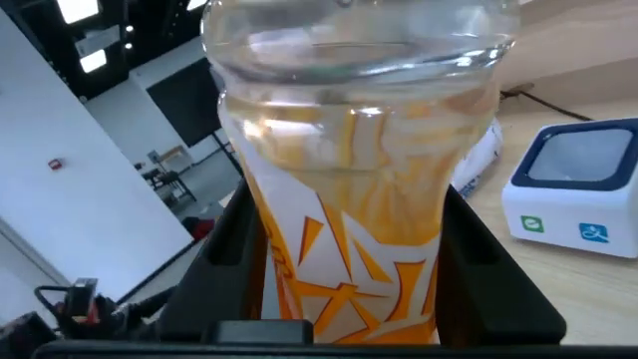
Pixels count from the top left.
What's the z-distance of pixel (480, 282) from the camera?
Approximately 7.4 centimetres
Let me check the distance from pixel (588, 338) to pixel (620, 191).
Approximately 11.1 centimetres
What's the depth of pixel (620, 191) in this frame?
Approximately 24.2 centimetres
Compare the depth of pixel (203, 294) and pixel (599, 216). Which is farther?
Pixel (599, 216)
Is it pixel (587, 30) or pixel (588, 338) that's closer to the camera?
Pixel (588, 338)
